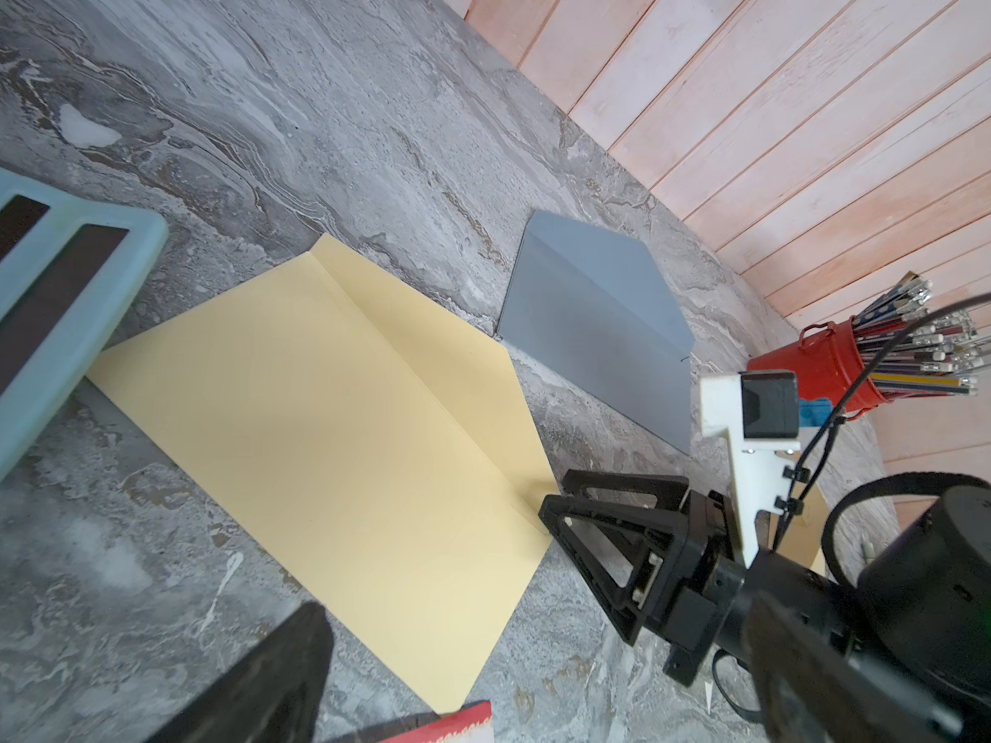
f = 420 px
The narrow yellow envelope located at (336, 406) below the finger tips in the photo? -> no
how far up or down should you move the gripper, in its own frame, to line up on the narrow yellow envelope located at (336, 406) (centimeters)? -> 2.1 down
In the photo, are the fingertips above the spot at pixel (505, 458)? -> no
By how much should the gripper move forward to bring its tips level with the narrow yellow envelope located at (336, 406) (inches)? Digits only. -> 4.9
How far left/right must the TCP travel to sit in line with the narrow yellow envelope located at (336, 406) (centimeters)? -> 10.5 to the left
